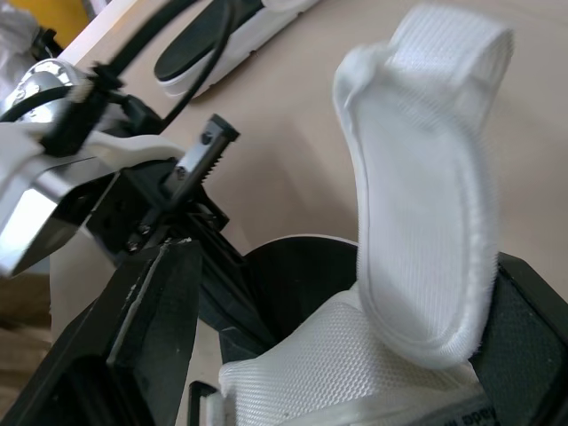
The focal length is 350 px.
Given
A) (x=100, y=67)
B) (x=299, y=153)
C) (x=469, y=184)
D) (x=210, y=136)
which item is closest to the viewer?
(x=469, y=184)

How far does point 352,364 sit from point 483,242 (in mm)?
52

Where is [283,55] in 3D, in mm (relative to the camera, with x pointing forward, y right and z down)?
(289, -1, -133)

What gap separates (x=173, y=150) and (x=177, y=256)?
107 millimetres

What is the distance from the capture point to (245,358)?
0.503ft

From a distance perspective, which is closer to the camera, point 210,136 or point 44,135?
point 44,135

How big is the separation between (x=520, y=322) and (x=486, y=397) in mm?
23

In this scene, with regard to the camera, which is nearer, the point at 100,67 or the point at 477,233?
the point at 477,233

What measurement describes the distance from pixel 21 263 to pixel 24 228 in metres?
0.015

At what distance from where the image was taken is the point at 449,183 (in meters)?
0.071

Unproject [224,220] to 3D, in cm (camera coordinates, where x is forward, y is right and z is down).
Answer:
(19.0, -3.3, 0.3)

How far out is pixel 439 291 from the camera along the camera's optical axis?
7.5 centimetres

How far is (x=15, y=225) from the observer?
105 millimetres

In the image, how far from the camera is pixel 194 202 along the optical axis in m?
0.173

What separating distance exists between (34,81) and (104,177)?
0.379 ft

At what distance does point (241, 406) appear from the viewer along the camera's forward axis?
12.9 centimetres

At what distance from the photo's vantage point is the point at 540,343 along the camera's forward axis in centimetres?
6.0

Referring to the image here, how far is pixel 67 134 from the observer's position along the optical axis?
0.353 ft

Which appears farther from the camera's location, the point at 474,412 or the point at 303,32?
the point at 303,32

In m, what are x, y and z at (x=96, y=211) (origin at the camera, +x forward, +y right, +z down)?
(0.150, -0.082, -0.001)

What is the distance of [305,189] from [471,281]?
5.84 inches

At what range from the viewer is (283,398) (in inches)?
4.47

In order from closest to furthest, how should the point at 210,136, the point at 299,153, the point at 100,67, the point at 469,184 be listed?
the point at 469,184 → the point at 100,67 → the point at 210,136 → the point at 299,153
